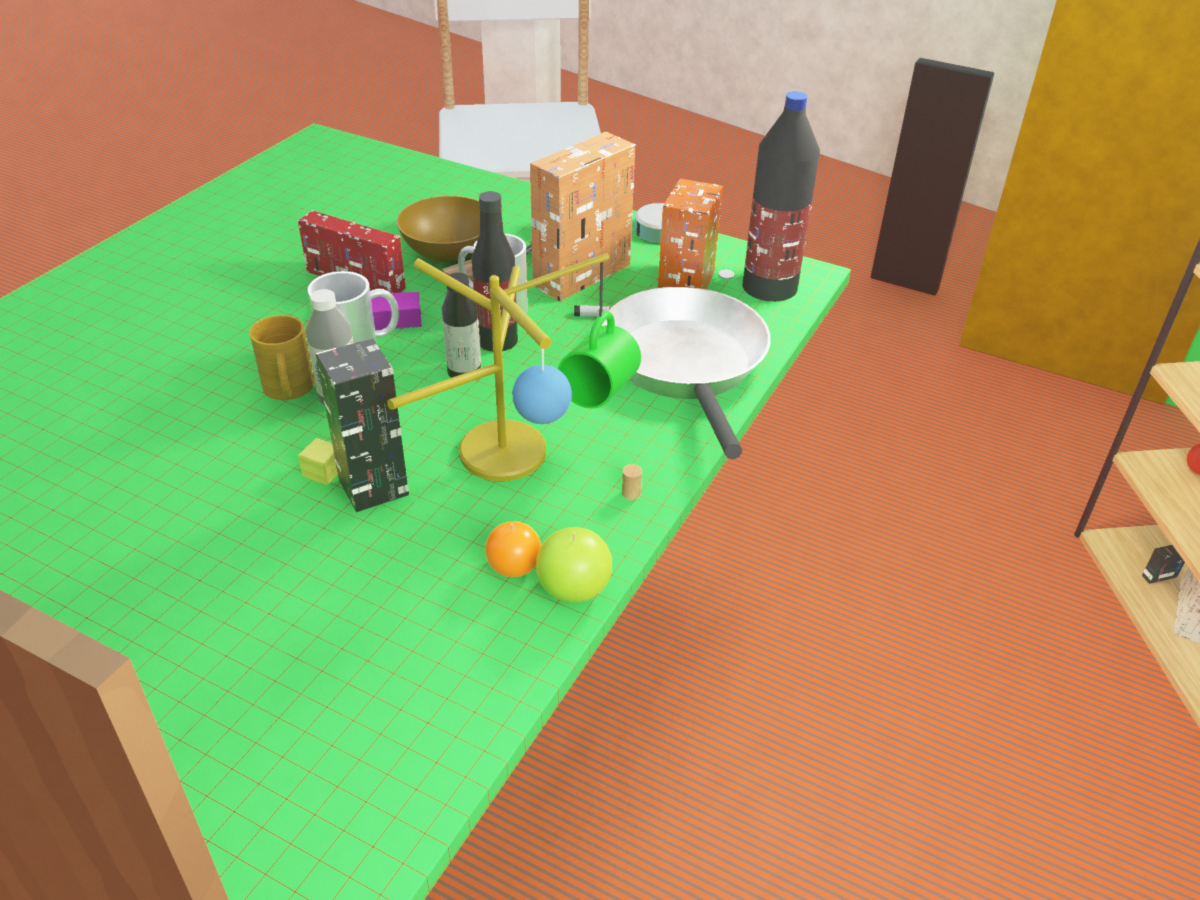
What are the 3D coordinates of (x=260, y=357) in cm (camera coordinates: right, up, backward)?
(-44.8, 12.2, -144.0)

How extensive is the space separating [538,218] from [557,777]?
1005 millimetres

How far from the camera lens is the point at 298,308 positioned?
64.96 inches

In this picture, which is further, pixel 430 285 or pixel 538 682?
pixel 430 285

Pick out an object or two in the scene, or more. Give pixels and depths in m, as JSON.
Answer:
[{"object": "mug", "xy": [284, 359], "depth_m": 1.421}, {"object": "box", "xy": [352, 251], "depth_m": 1.651}]

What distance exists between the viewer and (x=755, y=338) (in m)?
1.568

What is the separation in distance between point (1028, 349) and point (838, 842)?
63.23 inches

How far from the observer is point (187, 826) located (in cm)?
59.7

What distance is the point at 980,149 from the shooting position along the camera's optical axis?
140.72 inches

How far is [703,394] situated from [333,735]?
63.9 centimetres

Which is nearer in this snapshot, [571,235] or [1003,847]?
[571,235]

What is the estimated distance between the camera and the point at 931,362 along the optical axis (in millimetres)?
2984

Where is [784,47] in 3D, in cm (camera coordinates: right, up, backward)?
(64.9, 141.6, -383.4)

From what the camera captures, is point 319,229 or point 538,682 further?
point 319,229

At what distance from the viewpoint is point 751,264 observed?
1.670m

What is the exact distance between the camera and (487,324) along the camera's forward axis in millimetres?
1545

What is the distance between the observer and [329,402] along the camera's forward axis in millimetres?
1247

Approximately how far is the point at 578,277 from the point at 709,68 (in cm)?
269.5
